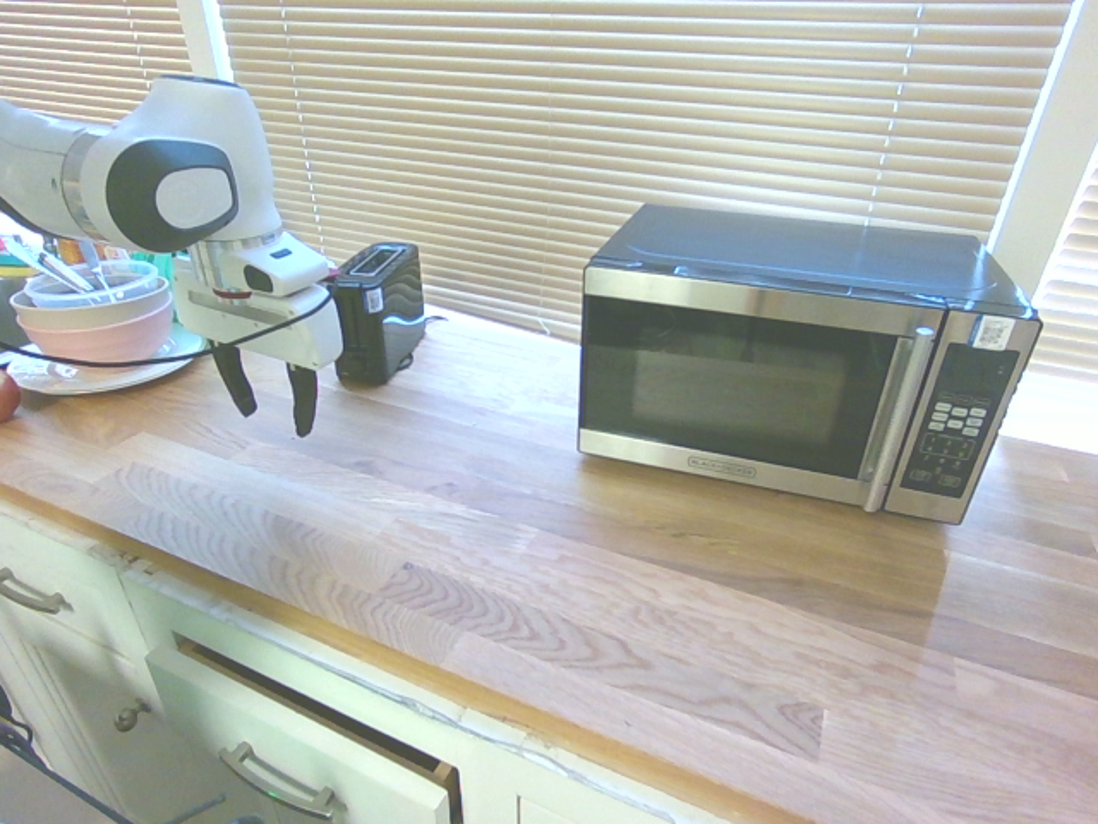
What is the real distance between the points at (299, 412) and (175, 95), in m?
0.307
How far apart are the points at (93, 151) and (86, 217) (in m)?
0.049
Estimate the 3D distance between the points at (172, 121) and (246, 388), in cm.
30.5
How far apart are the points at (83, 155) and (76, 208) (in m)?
0.041
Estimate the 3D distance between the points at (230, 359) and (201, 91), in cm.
27.6
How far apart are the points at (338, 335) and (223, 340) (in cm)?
13.7
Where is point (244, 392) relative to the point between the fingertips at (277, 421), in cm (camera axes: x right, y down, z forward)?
-3.6, -3.2, 0.0
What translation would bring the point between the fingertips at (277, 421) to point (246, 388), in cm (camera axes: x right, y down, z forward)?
-3.5, -3.6, 0.1
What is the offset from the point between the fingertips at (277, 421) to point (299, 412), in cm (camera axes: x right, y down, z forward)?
4.1, -1.0, -4.4
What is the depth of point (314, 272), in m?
0.635
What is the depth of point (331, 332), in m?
0.657
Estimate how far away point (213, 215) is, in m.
0.555
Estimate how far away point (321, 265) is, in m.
0.644
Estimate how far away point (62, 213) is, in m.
0.530
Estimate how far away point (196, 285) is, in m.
0.685
